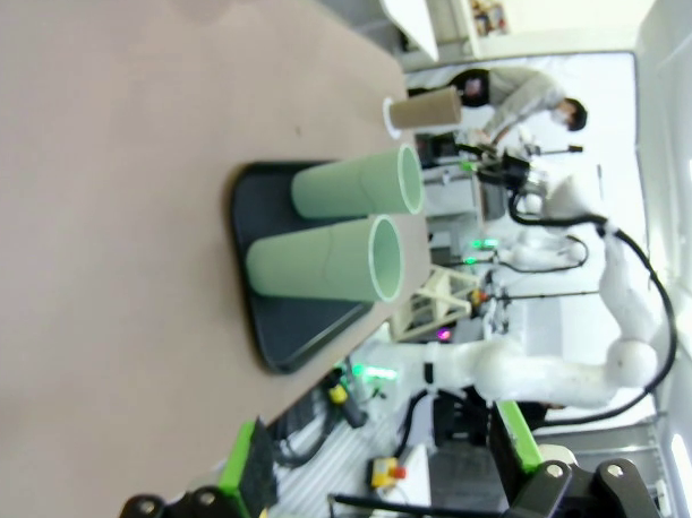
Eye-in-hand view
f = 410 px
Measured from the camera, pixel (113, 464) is 280 mm away.
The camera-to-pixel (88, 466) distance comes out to 258 mm.
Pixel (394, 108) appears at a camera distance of 899 mm.
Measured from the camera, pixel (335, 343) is 633 mm away.
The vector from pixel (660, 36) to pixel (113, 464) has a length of 3970 mm.
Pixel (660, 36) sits 2281 mm from the camera.
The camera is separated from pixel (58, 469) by 232 mm.
